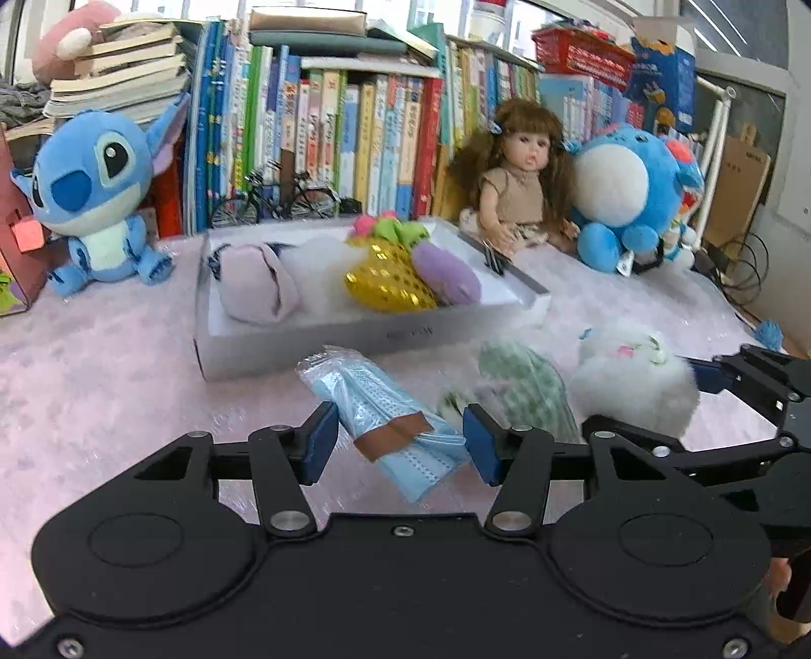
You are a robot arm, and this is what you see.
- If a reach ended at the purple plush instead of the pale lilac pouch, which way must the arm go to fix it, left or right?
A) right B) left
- B
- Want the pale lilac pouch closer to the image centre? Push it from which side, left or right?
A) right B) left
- B
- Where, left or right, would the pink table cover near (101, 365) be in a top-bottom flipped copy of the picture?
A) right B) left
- B
